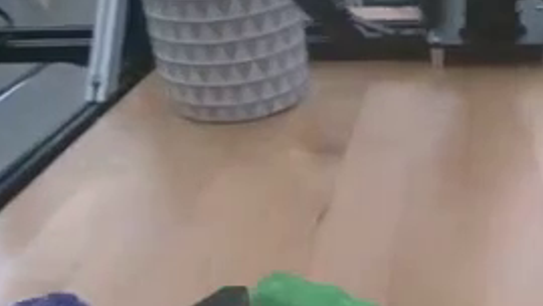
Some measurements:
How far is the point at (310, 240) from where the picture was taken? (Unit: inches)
Maybe 15.8 in.
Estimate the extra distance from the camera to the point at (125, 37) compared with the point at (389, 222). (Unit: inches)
10.8 in.
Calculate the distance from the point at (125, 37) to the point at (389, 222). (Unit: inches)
About 15.1 in apart.
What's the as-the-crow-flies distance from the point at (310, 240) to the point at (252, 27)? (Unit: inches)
Roughly 8.1 in in a straight line.
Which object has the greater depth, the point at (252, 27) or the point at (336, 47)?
The point at (336, 47), it's more distant.
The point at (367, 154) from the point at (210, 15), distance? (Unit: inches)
6.4 in
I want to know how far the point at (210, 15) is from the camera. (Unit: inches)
That's 20.7 in.
